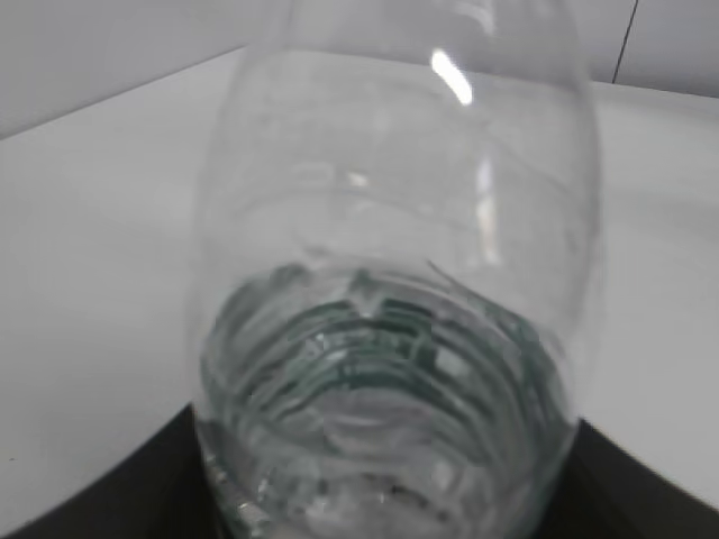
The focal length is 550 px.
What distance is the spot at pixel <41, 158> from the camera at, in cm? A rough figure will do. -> 36 centimeters or so.
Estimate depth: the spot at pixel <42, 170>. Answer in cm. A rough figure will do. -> Somewhere near 35 centimeters.
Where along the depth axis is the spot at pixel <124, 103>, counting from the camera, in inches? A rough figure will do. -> About 18 inches from the camera.
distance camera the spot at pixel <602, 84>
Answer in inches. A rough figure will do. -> Roughly 22 inches from the viewpoint.
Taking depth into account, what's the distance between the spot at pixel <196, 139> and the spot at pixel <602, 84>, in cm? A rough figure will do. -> Best guess: 41 centimeters.
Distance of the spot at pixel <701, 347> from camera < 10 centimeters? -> No
